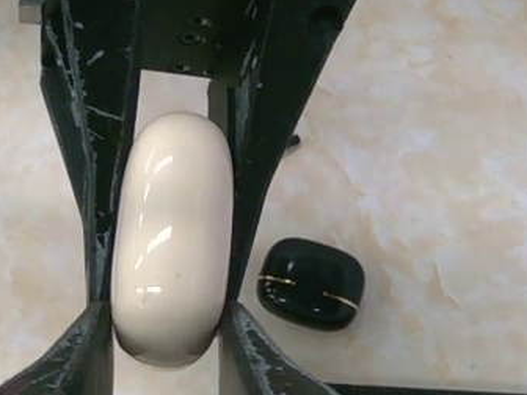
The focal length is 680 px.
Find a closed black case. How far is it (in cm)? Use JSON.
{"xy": [311, 282], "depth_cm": 34.5}
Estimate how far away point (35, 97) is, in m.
0.43
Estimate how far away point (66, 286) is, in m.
0.38
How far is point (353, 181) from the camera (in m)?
0.40
